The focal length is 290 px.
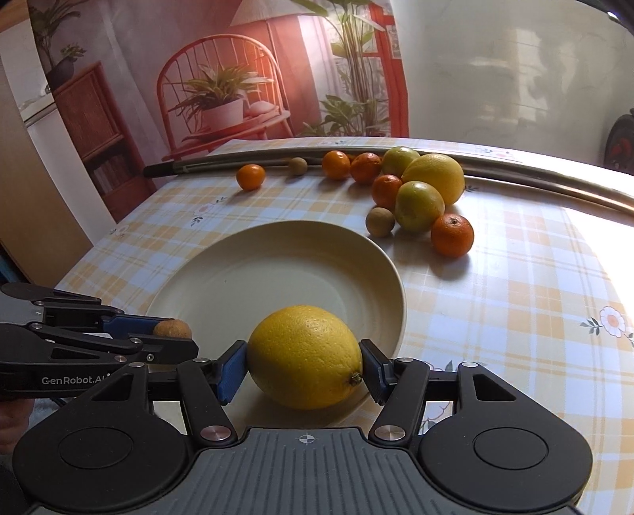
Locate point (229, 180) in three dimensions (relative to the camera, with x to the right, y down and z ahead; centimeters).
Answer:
(-11.9, -15.6, 45.0)

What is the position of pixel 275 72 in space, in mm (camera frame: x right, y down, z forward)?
(-95, -685, 818)

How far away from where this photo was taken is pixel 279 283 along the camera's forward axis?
0.815 feet

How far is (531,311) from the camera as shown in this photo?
17.1cm

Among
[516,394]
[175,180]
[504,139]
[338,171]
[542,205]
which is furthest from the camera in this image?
[504,139]

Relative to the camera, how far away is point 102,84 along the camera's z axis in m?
0.634

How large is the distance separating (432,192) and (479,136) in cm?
126.4

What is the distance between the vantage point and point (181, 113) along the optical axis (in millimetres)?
813

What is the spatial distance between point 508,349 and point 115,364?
0.757ft

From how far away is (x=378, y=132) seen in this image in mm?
1053

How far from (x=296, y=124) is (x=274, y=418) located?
102.4 cm

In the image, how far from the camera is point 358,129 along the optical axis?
1.030m

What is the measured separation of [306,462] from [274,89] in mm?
1054

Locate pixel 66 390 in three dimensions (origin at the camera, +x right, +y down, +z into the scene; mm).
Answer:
(-109, 52, 96)

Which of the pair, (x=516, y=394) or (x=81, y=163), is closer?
(x=516, y=394)

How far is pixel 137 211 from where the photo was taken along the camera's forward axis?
1.560ft

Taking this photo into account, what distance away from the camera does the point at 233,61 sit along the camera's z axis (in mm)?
751

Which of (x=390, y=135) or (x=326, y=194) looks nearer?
(x=326, y=194)

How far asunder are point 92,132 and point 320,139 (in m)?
0.802

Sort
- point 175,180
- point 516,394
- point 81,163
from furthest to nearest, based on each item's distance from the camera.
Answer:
point 81,163 > point 175,180 > point 516,394

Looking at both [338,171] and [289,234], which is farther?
[338,171]

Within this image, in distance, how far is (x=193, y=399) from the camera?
7.1cm

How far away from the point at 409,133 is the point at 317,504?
1.456m
